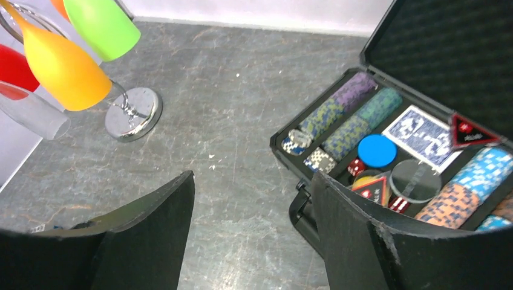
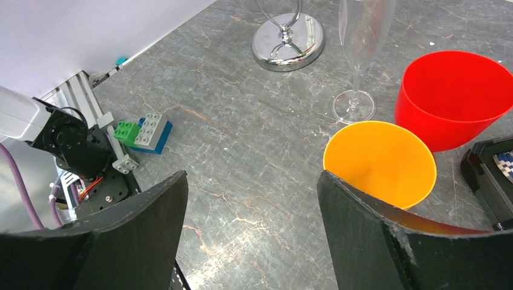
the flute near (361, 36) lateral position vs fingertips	Right by 11.5 cm
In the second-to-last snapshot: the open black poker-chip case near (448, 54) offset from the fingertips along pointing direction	25.2 cm
